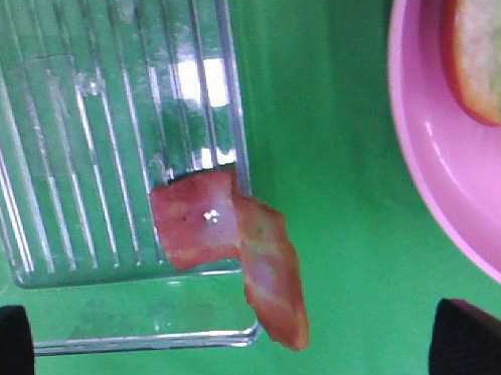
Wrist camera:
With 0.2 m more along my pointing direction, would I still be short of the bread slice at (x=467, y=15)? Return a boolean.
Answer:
False
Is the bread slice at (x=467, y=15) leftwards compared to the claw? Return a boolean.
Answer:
False
